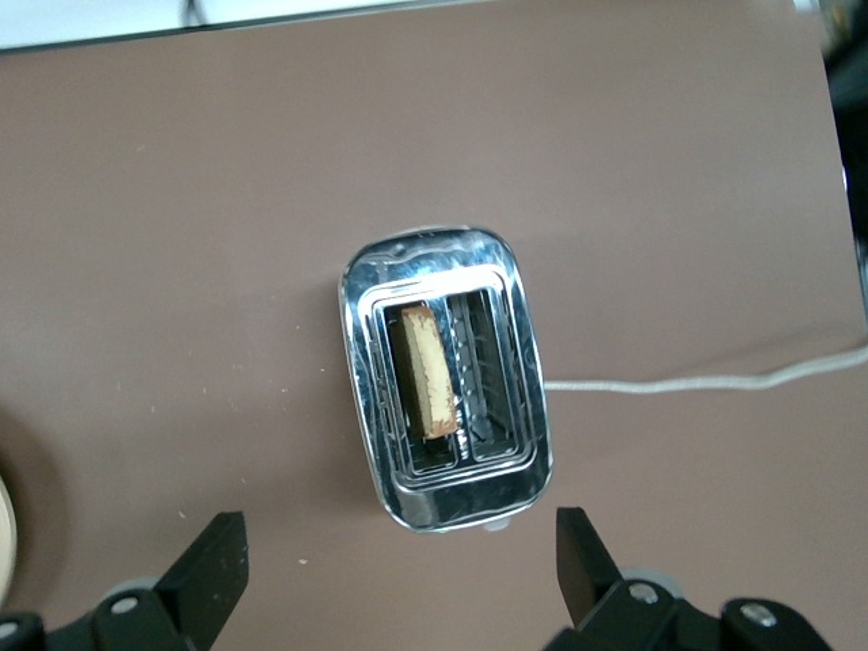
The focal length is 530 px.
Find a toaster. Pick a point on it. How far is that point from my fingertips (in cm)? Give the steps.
Where the fingertips would meet: pixel (402, 518), depth ≈ 16.4 cm
Toaster: pixel (446, 380), depth ≈ 40.4 cm
Forward = object depth - fingertip depth = 40.4 - 16.4 = 24.0 cm
Right of the fingertips ≈ 1.8 cm
Down from the fingertips ≈ -1.9 cm
Distance = sqrt(forward^2 + right^2 + down^2) = sqrt(24.0^2 + 1.8^2 + (-1.9)^2) = 24.1 cm
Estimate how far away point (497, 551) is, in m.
0.619
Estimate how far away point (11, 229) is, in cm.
55.2
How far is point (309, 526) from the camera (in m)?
0.591
